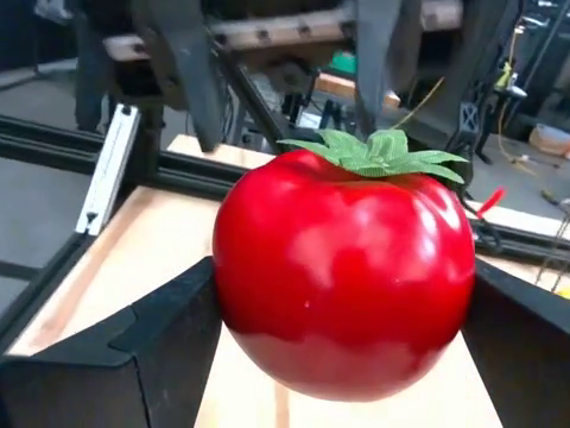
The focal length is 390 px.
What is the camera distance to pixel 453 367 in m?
0.33

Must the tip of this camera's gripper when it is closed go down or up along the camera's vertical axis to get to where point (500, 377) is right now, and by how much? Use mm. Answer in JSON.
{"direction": "down", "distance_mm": 21}

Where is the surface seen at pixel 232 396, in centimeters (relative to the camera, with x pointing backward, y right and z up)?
(-26.6, -3.5, -12.4)

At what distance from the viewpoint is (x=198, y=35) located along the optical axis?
6.18 inches

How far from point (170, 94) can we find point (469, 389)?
318mm

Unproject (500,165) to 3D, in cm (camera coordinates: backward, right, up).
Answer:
(-376.3, 219.4, 49.0)

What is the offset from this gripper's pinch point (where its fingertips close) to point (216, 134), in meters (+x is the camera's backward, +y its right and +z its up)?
(-0.033, -0.042, 0.046)

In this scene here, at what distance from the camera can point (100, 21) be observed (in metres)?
0.18

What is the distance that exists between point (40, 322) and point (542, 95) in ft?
16.09

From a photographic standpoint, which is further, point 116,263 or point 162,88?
point 116,263

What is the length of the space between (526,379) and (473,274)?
0.02 metres

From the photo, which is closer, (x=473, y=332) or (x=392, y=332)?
(x=392, y=332)

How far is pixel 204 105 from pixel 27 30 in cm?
368.7

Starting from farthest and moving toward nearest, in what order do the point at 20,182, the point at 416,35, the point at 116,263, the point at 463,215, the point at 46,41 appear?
the point at 46,41, the point at 20,182, the point at 116,263, the point at 416,35, the point at 463,215

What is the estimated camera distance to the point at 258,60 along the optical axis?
0.20 m

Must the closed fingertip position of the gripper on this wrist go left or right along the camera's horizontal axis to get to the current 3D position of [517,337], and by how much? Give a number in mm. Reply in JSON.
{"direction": "right", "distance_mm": 32}

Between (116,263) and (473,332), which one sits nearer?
(473,332)

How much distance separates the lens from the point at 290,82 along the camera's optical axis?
0.22m

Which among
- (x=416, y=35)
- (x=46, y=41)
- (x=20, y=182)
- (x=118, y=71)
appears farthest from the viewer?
(x=46, y=41)

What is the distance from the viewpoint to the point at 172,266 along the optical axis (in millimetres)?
364

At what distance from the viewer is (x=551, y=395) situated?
70 millimetres

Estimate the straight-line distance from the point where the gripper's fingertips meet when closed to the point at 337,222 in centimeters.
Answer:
3.6

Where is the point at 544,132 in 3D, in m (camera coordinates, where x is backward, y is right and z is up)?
(-4.060, 2.883, 0.904)

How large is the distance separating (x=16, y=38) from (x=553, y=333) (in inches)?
146.81

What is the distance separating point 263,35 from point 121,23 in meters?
0.07

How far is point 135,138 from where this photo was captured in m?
0.43

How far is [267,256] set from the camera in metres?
0.08
